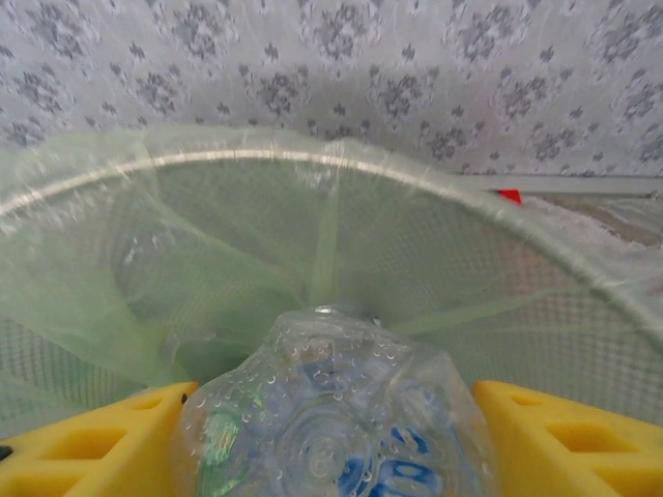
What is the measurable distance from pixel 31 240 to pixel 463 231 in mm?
126

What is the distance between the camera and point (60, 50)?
34.5cm

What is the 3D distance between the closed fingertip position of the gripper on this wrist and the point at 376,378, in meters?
0.013

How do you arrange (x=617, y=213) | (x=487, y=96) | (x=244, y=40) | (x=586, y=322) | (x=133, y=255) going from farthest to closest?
(x=617, y=213)
(x=487, y=96)
(x=244, y=40)
(x=133, y=255)
(x=586, y=322)

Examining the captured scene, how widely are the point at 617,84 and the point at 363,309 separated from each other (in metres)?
0.346

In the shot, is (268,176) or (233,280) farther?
(233,280)

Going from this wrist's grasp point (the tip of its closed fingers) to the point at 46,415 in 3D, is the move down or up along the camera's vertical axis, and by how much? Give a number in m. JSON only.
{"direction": "down", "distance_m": 0.034}

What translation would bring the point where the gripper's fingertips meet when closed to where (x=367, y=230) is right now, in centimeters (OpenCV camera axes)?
(1.1, -4.2, 4.5)

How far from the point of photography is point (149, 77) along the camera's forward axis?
1.207ft

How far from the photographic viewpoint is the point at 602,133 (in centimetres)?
41.6

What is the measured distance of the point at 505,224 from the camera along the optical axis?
0.111 metres

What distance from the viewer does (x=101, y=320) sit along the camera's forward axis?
6.09 inches

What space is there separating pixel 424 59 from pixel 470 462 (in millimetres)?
339

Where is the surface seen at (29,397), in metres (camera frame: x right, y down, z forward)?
(-0.118, 0.058, 0.155)

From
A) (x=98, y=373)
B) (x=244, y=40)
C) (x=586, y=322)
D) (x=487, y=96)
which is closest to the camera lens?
(x=586, y=322)

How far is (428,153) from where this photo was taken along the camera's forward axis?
17.79 inches

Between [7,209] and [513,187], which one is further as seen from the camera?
[513,187]

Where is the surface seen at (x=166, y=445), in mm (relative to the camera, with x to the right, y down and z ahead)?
(-31, 36, 74)

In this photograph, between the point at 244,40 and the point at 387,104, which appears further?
the point at 387,104

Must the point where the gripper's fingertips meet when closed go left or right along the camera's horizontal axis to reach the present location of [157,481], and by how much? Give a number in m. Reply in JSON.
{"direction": "left", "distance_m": 0.032}

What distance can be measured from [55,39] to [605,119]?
51.0 centimetres

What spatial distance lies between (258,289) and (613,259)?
1.283ft

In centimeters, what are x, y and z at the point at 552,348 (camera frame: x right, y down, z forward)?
(6.6, 3.0, 12.1)

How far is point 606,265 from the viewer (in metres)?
0.103

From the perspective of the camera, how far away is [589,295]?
0.103 metres

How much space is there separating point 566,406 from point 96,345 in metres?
0.166

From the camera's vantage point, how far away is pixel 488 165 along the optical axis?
1.527 ft
